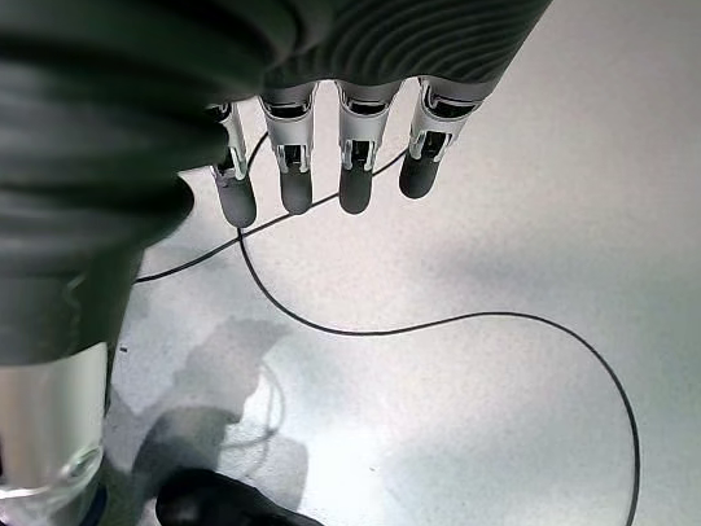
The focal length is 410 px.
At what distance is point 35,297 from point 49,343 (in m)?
0.012

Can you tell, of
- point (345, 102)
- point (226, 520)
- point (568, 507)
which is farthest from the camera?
point (568, 507)

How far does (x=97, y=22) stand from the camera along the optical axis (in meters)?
0.037

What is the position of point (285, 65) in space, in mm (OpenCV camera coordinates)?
(-13, -38, 82)

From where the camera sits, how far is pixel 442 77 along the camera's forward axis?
0.326 ft

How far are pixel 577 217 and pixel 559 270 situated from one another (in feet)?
0.334

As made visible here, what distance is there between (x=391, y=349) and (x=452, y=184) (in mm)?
273

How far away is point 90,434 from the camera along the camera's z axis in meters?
0.080

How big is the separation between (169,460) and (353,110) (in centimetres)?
47.6

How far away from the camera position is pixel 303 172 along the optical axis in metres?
0.170

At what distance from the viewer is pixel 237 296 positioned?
0.519m

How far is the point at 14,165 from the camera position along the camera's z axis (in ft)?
0.126

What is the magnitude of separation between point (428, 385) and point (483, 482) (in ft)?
0.450

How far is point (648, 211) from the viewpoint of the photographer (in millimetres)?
714

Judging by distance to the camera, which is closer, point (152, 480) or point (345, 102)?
point (345, 102)

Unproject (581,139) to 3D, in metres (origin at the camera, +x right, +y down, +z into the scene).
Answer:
(0.382, -0.203, 0.734)

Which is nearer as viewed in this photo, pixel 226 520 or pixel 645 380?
pixel 226 520

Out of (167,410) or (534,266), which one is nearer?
(167,410)

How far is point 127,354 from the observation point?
0.470 metres

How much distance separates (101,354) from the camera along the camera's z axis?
7.0cm

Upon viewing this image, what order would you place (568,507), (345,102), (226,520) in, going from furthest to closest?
(568,507) > (226,520) > (345,102)

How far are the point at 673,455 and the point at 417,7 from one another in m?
0.730

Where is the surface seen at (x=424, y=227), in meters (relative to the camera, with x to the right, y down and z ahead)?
(0.107, -0.050, 0.611)
